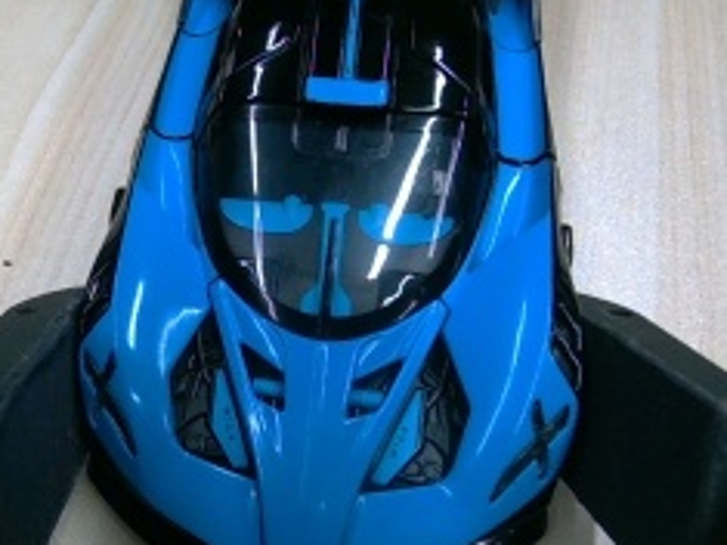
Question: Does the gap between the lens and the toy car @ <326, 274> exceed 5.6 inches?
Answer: nope

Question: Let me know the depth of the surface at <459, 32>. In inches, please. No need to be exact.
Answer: 4 inches

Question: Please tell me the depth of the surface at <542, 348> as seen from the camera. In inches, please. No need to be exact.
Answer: 3 inches

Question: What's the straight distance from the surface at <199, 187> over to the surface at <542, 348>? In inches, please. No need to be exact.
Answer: 2 inches

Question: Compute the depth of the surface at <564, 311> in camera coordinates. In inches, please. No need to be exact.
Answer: 3 inches

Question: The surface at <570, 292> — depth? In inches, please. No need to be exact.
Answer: 3 inches

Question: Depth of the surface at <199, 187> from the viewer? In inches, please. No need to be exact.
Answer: 3 inches

